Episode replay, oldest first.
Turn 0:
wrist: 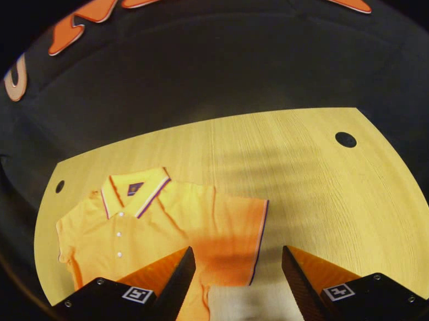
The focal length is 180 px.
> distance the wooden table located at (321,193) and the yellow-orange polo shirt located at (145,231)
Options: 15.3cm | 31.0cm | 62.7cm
31.0cm
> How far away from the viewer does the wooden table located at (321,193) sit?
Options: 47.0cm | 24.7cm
24.7cm
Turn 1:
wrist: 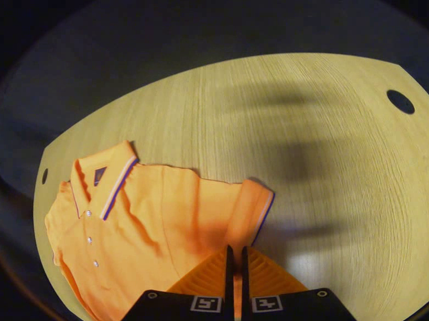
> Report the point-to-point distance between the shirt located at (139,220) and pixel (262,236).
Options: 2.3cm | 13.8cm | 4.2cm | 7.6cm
13.8cm
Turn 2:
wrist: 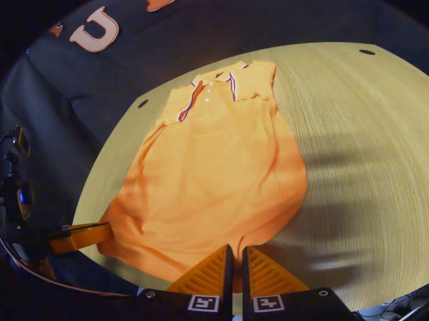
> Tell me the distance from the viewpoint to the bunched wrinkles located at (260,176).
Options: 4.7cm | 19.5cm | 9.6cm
19.5cm
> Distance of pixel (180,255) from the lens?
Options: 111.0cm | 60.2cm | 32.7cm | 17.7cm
17.7cm
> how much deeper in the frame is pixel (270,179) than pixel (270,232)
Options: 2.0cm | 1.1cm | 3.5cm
3.5cm
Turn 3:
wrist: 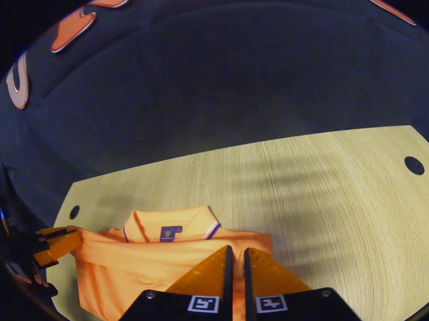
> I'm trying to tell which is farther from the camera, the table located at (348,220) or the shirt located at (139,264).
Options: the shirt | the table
the shirt
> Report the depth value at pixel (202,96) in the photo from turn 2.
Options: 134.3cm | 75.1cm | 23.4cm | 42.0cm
42.0cm
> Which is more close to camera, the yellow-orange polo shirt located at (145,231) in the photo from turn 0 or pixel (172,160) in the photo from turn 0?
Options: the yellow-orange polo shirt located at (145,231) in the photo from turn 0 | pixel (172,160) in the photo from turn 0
the yellow-orange polo shirt located at (145,231) in the photo from turn 0
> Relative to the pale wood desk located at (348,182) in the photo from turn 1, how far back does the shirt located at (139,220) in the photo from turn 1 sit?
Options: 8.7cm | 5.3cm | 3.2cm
5.3cm
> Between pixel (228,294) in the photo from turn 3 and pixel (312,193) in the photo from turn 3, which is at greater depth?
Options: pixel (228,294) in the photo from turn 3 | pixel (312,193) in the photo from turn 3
pixel (312,193) in the photo from turn 3
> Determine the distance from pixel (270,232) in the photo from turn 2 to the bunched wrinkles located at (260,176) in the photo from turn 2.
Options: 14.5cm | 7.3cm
7.3cm
